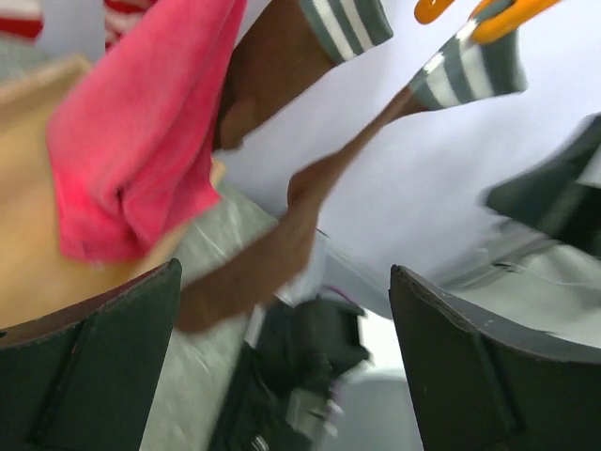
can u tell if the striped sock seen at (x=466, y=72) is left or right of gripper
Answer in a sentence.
It's right for the striped sock seen at (x=466, y=72).
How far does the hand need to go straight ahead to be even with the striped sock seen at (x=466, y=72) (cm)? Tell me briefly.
10.0 cm from the fingertips.
